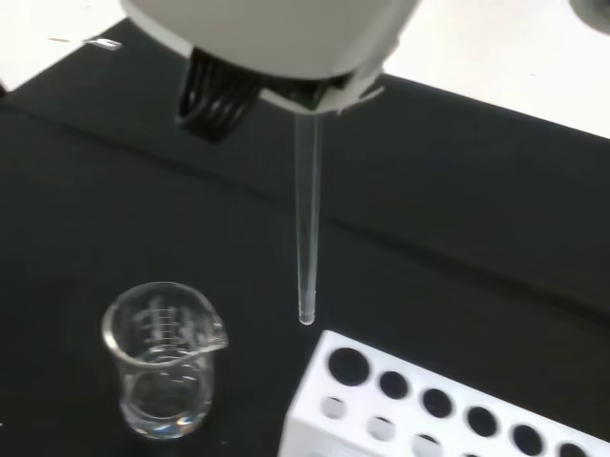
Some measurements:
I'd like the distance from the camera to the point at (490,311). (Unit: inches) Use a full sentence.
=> Measured from the camera, the point at (490,311) is 21.5 inches away.
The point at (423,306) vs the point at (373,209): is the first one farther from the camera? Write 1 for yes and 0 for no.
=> 0
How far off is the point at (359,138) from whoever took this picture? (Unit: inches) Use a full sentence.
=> Looking through the camera, the point at (359,138) is about 28.4 inches away.
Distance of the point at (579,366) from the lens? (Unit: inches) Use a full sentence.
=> In this image, the depth of the point at (579,366) is roughly 20.3 inches.
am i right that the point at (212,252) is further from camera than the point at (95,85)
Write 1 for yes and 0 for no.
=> 0
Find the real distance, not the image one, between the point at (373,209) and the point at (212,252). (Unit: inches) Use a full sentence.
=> The estimated distance from the point at (212,252) to the point at (373,209) is 7.2 inches.
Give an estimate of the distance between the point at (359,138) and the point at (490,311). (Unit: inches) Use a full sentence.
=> The vector from the point at (359,138) to the point at (490,311) has a length of 11.0 inches.
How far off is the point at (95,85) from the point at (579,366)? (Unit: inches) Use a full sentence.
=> Taking depth into account, the point at (579,366) and the point at (95,85) are 24.4 inches apart.
